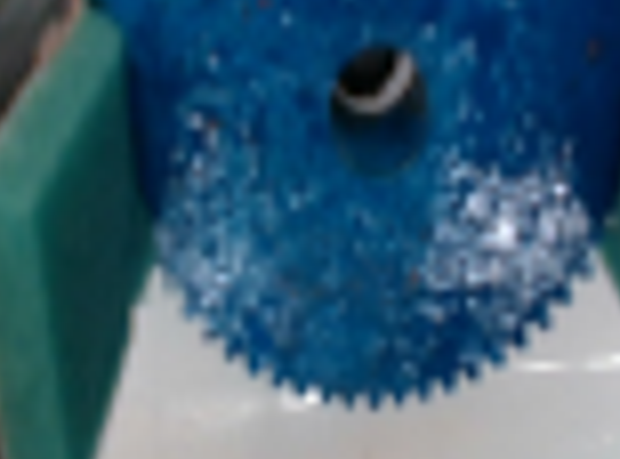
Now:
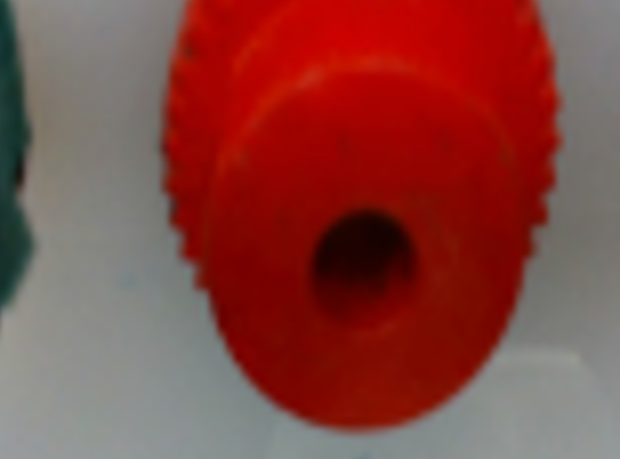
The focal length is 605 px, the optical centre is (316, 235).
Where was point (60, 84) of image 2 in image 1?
out of view
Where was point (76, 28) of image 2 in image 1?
out of view
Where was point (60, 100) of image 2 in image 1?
out of view
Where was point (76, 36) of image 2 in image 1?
out of view
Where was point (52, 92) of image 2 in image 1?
out of view
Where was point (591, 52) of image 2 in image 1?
out of view
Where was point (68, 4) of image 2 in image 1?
out of view
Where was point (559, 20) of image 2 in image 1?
out of view
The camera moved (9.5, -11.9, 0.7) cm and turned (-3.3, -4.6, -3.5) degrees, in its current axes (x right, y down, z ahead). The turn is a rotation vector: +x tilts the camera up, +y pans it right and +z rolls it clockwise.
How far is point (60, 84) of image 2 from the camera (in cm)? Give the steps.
In image 1: out of view, so can't triangulate
Depth by eye ≈ 22.0 cm
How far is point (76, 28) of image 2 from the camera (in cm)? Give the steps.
In image 1: out of view, so can't triangulate
Depth by eye ≈ 21.1 cm
